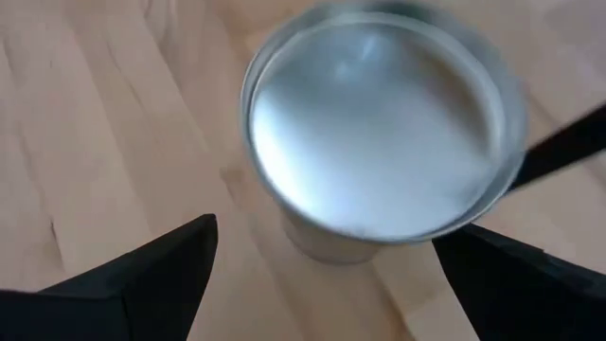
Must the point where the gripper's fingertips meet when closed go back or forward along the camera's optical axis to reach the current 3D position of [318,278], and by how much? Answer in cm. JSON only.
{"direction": "forward", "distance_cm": 3.8}

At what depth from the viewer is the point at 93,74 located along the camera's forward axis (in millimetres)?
197

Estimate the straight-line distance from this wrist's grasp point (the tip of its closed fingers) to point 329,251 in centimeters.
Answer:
4.2

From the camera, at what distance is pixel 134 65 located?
197 millimetres

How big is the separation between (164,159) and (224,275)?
74 mm

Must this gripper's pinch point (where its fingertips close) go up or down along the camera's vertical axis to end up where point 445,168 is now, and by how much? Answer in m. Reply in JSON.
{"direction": "up", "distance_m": 0.020}

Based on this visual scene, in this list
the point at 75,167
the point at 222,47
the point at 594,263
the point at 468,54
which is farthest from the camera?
the point at 222,47

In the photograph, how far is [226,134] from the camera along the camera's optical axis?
0.18 m

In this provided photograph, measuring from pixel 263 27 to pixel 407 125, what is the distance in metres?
0.16

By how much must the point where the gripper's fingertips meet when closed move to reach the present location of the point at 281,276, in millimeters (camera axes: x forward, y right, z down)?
(39, -20, 31)

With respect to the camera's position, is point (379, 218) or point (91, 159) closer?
point (379, 218)

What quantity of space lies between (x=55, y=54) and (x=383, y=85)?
0.757 feet

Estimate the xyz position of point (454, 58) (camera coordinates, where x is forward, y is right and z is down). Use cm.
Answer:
(8.1, 4.1, -3.1)

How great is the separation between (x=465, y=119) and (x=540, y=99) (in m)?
0.14

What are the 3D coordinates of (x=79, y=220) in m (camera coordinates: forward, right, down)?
(0.164, -0.119, 0.025)

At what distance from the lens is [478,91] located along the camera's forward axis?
0.261ft

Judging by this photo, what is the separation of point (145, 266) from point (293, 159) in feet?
0.13

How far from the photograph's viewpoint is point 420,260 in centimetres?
14.8

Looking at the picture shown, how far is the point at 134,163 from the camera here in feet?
0.57

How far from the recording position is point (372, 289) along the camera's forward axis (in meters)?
0.14

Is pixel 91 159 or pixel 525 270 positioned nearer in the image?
pixel 525 270

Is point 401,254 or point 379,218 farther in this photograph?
point 401,254

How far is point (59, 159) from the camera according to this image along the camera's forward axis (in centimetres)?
17.7

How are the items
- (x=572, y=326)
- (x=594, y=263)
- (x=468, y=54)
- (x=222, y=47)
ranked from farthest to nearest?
(x=222, y=47), (x=594, y=263), (x=468, y=54), (x=572, y=326)

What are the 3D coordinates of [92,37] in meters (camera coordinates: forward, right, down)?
(0.208, -0.142, -0.093)

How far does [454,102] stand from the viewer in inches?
3.11
